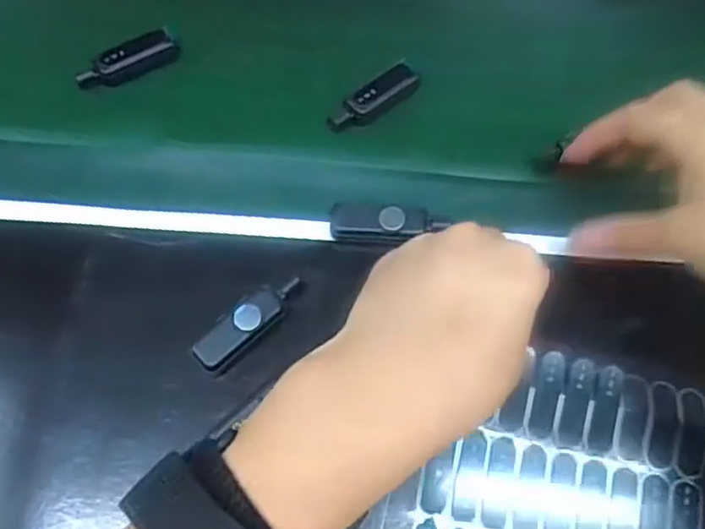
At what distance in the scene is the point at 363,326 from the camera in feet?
0.678

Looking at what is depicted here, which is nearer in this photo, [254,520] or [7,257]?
[254,520]

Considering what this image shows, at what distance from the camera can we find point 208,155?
1.098 ft

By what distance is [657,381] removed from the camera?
289mm

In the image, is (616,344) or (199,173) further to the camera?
(199,173)

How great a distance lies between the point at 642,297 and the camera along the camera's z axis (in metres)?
0.302

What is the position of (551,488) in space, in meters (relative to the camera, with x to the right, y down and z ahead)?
(0.085, 0.096, 0.273)

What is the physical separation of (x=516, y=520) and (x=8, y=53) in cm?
87.1

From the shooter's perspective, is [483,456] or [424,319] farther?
[483,456]

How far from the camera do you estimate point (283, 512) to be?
0.177 metres

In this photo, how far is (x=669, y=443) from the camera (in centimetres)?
27.9

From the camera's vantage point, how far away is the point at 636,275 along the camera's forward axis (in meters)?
0.303

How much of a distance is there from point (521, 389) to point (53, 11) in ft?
2.820

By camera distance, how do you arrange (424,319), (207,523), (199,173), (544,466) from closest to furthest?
(207,523), (424,319), (544,466), (199,173)

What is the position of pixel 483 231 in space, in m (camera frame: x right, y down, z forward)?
(0.047, -0.012, 0.229)

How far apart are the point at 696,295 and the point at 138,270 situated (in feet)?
0.860

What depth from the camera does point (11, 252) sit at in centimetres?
29.6

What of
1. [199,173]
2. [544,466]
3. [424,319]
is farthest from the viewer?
[199,173]

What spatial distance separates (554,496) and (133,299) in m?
0.209

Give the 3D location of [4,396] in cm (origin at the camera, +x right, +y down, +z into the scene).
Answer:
(-15.5, 5.9, 28.5)

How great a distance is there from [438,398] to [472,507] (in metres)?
0.101

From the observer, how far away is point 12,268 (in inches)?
11.64

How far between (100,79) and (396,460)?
271 mm
